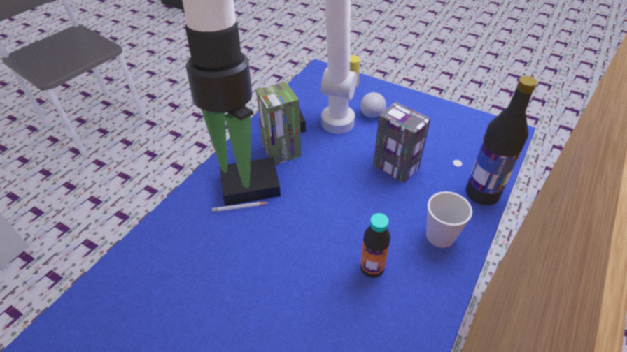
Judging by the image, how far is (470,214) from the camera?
0.832 metres

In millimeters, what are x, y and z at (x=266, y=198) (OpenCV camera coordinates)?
(-106, 49, 984)

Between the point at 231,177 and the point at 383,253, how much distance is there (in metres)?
0.392

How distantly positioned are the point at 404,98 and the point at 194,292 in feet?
2.517

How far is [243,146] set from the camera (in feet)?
1.763

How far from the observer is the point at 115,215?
6.741ft

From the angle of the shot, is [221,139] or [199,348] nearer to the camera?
[221,139]

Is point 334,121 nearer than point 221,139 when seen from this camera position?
No

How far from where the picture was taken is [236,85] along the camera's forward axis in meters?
0.478

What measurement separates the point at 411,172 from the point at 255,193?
1.176 ft

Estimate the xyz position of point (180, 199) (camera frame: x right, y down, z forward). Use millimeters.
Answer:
(-300, 53, 991)

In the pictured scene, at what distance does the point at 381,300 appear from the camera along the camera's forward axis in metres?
0.814

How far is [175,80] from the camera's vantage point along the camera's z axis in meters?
2.795

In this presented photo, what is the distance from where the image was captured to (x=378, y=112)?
1138mm

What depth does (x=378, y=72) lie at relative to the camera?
282.3 cm

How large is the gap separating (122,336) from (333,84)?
0.685 m

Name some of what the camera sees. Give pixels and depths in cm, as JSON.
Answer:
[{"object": "box", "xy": [258, 184], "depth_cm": 97.0}, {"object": "ball", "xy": [373, 105], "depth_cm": 112.6}, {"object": "cup", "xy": [448, 213], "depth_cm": 90.1}, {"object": "pencil", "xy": [237, 207], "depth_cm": 96.4}]
